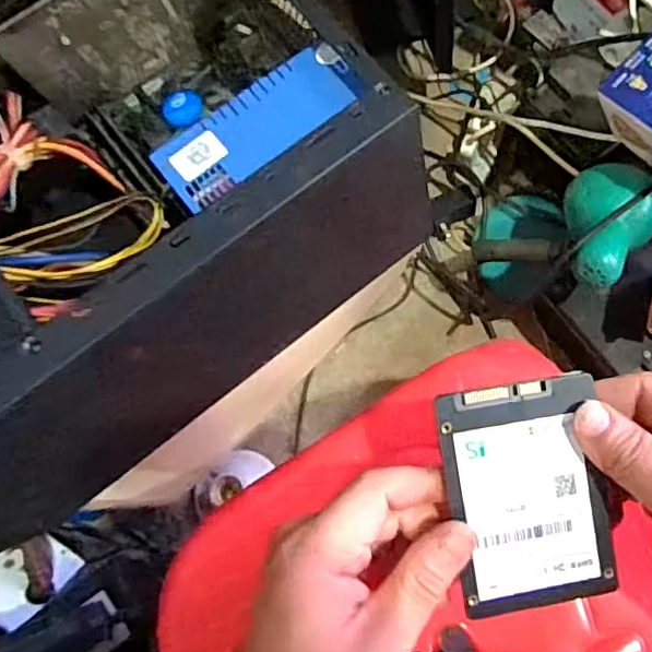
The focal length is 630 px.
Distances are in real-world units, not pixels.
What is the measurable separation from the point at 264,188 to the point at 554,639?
29.0cm

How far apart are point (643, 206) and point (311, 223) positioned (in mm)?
372

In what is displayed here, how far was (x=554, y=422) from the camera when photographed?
0.252m

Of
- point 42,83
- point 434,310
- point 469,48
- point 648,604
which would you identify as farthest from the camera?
point 469,48

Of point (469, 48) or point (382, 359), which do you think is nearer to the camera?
point (382, 359)

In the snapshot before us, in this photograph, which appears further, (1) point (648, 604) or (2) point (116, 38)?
(2) point (116, 38)

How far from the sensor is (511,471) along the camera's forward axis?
0.254 metres

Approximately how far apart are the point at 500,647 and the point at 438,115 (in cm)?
78.1

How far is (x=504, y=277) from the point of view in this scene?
80.8cm

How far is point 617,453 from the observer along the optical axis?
0.233 m

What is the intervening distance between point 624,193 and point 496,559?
18.80 inches

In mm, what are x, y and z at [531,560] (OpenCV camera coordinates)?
(89, 102, 255)

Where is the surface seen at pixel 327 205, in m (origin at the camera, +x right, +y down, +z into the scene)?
(0.009, -0.140, 0.768)

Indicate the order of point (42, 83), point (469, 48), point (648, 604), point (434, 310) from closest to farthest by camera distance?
point (648, 604)
point (42, 83)
point (434, 310)
point (469, 48)

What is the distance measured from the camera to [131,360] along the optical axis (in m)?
0.398

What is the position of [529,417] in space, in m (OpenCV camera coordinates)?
(0.087, 0.039, 0.253)

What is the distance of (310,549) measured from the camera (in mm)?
247

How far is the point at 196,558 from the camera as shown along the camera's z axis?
0.364m

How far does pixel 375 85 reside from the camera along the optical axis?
1.242ft

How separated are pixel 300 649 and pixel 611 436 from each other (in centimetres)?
14.4

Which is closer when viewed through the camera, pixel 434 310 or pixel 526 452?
pixel 526 452

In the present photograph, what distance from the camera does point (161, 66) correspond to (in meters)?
0.594

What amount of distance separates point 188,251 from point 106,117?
27.3cm
